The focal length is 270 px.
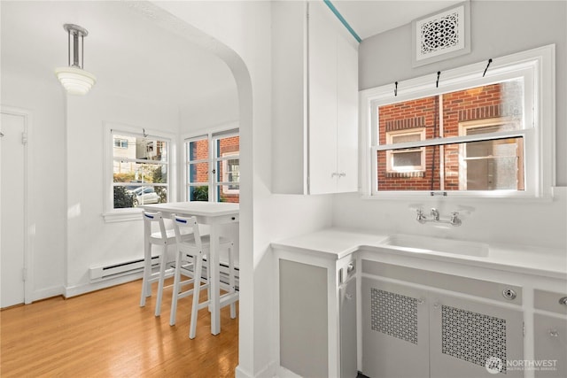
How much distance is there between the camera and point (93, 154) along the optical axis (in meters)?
3.49

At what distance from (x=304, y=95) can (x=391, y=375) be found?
1.86m

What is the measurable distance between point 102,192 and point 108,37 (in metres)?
2.06

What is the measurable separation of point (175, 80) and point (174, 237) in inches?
75.5

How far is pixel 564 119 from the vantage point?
1619mm

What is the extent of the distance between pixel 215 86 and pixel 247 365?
3.16 metres

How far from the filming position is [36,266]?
3184 millimetres

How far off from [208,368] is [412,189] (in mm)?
2116

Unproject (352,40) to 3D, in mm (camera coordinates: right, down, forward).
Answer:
(579, -1255, 2271)

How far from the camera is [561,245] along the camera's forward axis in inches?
65.1

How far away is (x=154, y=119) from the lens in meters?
4.12

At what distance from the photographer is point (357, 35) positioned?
7.59 ft

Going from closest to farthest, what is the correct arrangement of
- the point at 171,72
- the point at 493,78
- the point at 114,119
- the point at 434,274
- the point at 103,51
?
the point at 434,274 → the point at 493,78 → the point at 103,51 → the point at 171,72 → the point at 114,119

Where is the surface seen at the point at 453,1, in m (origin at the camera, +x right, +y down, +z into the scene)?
(1.20, -1.33, 1.91)

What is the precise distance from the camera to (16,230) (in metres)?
3.04

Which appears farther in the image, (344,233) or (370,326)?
(344,233)

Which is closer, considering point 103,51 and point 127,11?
point 127,11

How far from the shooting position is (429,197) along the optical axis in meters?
2.10

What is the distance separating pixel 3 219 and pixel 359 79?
4.01m

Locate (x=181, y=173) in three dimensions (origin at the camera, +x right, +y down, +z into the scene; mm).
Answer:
(-1706, -251, 4492)

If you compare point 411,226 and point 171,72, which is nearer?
point 411,226

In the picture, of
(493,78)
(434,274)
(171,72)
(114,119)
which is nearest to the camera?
(434,274)

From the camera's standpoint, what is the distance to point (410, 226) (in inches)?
85.4
